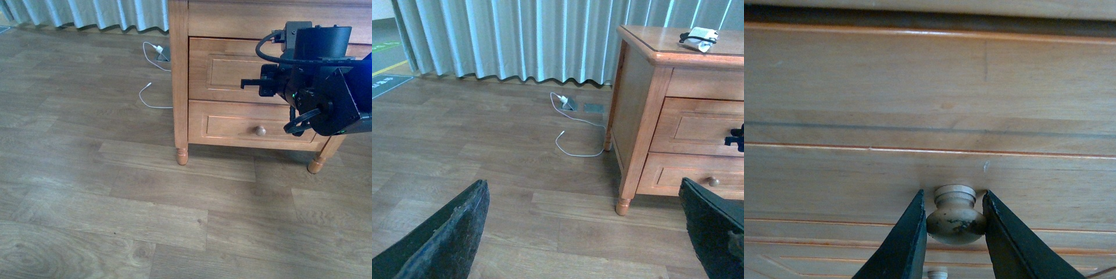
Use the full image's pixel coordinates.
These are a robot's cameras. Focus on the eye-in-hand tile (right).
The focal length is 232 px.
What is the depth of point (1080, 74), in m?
0.057
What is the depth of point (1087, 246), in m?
0.154
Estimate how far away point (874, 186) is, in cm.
9.8
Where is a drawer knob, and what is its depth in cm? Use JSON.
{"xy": [956, 215], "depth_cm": 8.5}
